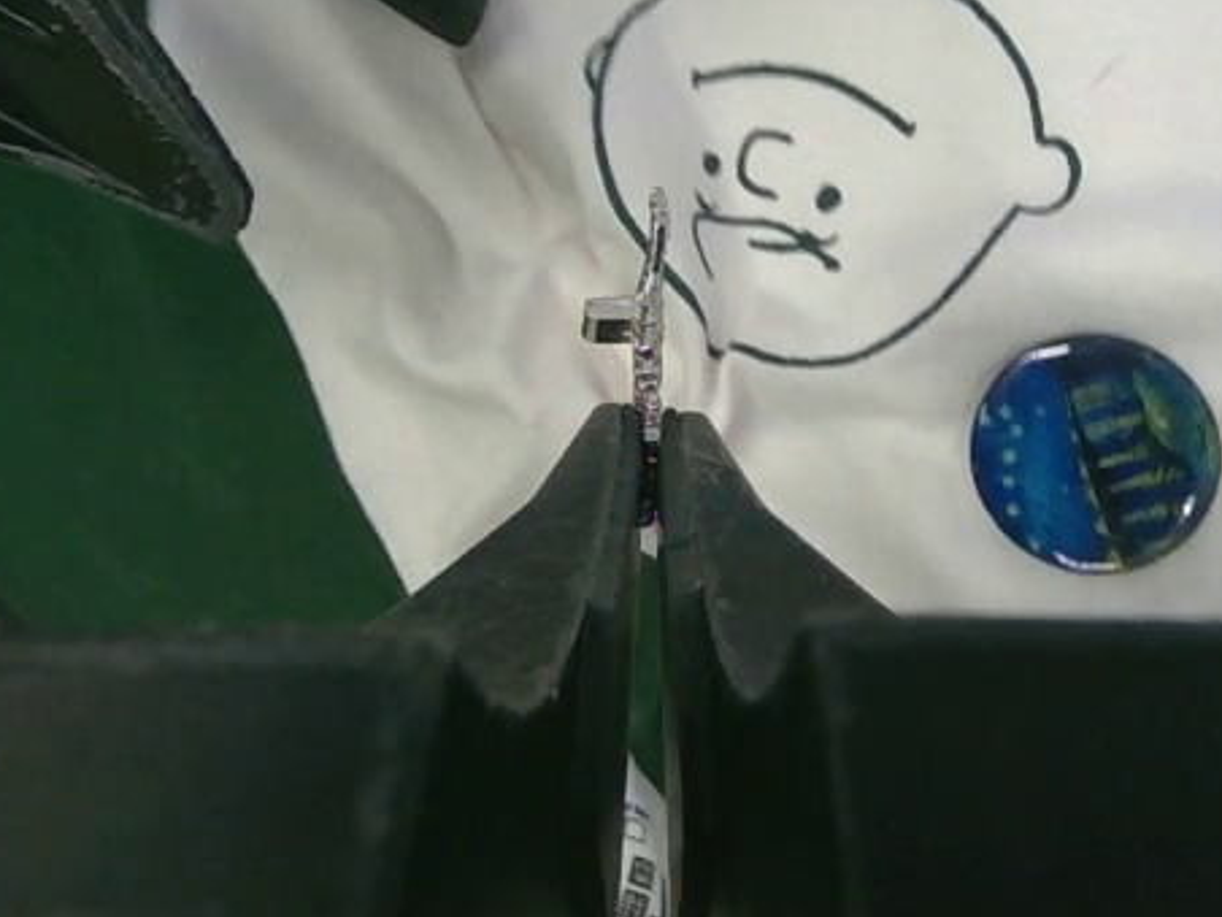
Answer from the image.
The real-world width of the round blue badge is close to 43 mm.
